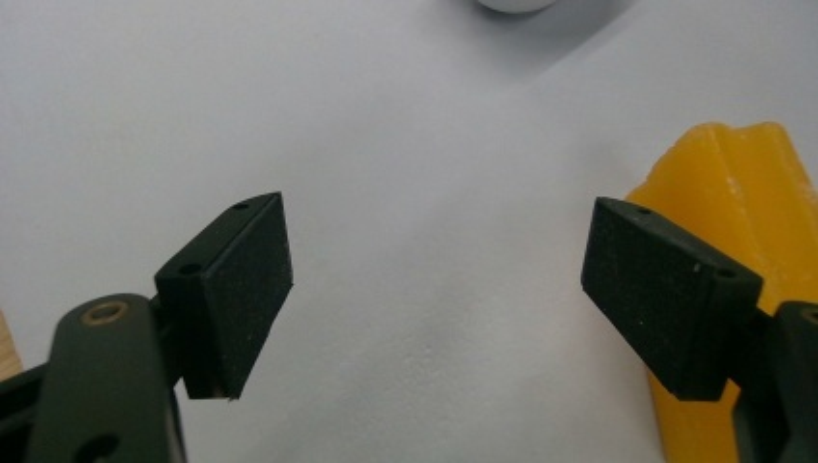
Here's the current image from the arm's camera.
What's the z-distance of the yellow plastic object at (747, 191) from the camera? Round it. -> That's 5 inches.
